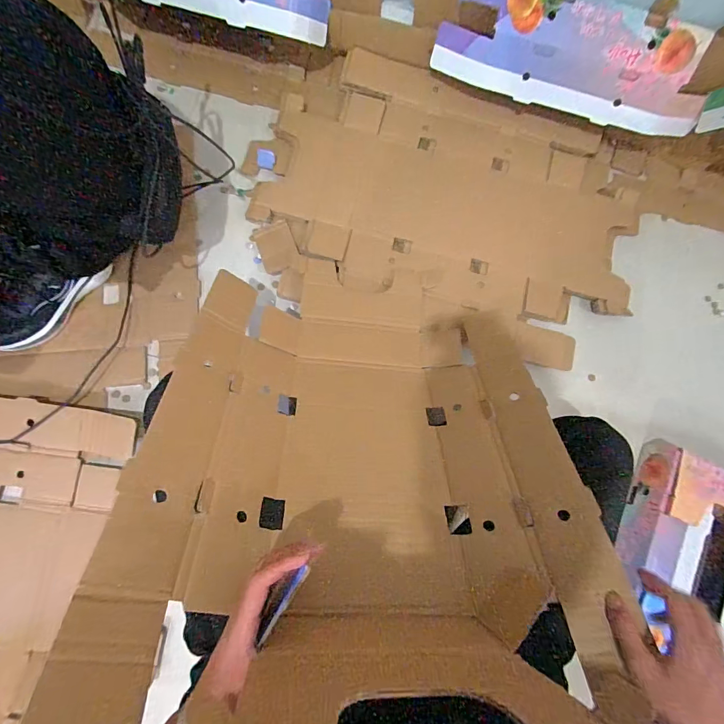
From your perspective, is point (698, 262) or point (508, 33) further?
point (698, 262)

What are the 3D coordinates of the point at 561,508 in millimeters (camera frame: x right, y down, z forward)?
(266, 196, 490)

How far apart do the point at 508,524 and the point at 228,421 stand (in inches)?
15.99

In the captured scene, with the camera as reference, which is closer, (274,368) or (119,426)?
(274,368)

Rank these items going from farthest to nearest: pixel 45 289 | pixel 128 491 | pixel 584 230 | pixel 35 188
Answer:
pixel 584 230 → pixel 45 289 → pixel 35 188 → pixel 128 491

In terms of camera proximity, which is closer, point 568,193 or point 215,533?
point 215,533

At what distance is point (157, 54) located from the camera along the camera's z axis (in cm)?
82.8

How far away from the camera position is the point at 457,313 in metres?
0.767

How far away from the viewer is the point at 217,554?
1.345ft

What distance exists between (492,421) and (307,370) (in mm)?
327

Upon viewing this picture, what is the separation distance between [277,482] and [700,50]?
41.74 inches

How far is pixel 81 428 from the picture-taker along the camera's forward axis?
2.314ft

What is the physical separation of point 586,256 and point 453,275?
1.006 feet

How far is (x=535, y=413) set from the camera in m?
0.587

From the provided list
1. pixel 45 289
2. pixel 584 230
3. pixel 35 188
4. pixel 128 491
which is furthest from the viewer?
pixel 584 230

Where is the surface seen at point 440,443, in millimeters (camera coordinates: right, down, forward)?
(128, 134, 600)

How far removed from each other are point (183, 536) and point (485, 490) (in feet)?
1.289

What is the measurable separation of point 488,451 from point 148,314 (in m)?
0.706

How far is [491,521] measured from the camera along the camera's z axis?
0.503m

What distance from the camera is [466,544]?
48.7 cm

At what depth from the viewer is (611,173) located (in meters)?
0.856

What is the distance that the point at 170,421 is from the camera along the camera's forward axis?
45.3 cm

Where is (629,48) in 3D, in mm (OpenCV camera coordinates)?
(504, -589, 679)
